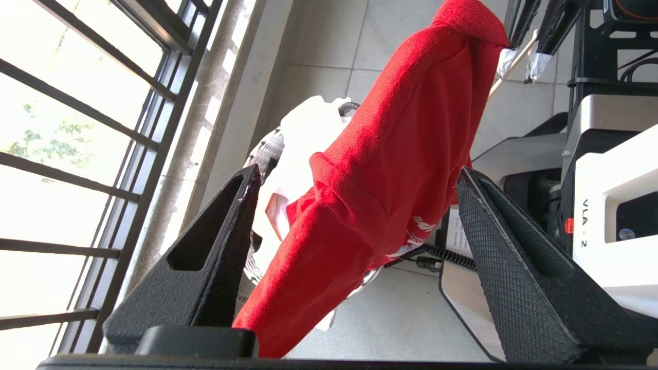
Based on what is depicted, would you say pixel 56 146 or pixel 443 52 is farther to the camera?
pixel 56 146

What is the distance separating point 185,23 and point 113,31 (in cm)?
19.3

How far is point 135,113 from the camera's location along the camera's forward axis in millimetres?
796

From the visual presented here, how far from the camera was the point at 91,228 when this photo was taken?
74.9 cm

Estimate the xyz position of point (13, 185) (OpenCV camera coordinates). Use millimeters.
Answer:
(-543, -7, 567)

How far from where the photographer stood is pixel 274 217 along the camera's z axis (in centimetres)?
69.1

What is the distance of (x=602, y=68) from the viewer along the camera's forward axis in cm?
46.8

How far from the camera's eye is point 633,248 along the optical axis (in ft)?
1.038

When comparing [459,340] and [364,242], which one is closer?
[364,242]

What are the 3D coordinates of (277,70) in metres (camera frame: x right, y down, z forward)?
(-0.176, -0.405, 1.127)

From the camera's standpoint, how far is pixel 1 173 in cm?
54.7

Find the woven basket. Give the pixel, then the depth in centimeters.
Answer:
(264,149), 73.2 centimeters

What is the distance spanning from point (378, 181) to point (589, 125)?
46.6cm

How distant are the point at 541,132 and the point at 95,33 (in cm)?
90.9

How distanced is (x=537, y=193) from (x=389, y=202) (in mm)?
658

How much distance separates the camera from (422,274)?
0.905m

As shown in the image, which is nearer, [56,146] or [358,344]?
[56,146]

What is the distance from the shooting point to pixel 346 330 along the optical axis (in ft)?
2.998
